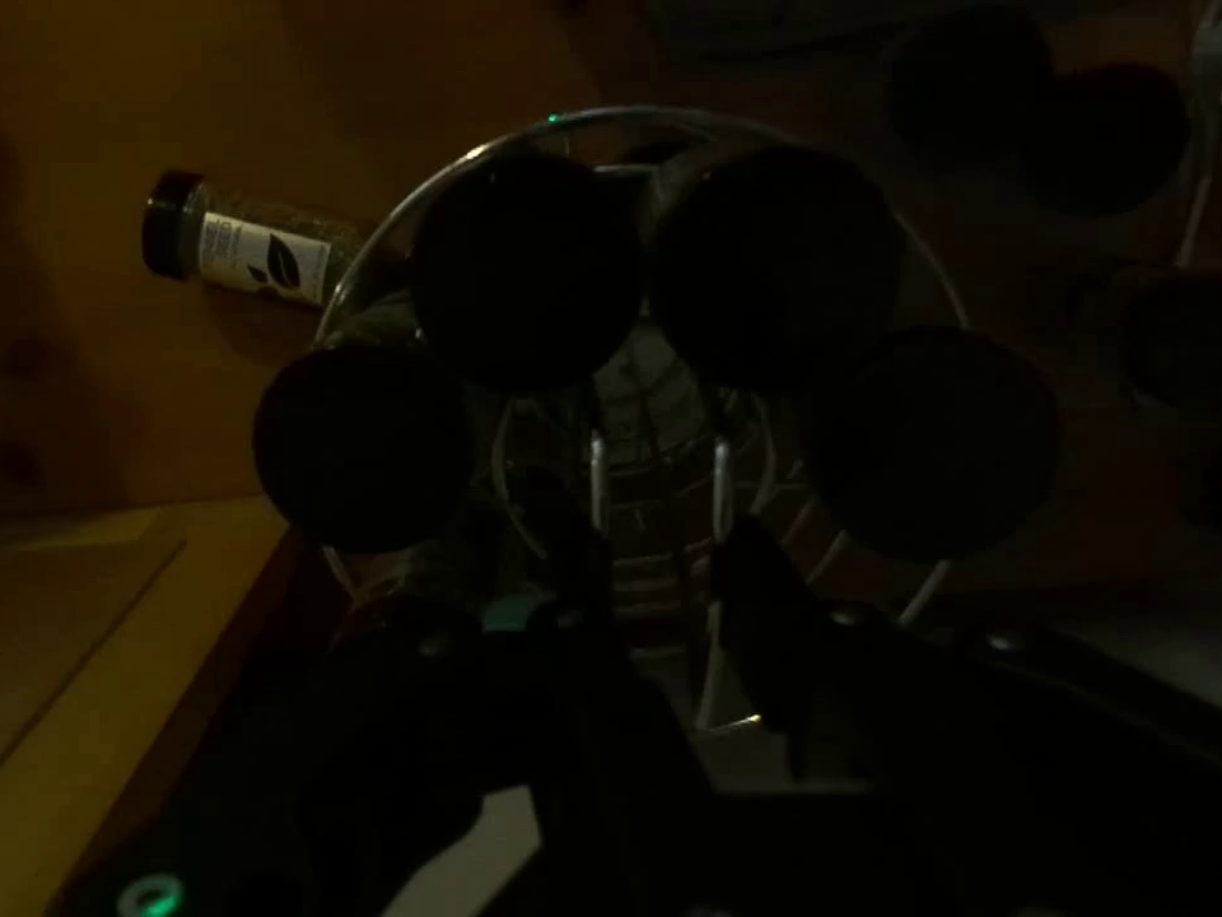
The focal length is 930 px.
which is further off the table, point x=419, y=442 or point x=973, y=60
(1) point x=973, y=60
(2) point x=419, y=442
(2)
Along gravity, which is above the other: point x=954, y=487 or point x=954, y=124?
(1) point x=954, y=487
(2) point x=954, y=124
(1)
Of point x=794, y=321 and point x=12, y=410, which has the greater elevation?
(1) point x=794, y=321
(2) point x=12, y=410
(1)
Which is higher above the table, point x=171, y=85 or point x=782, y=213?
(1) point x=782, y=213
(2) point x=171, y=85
(1)
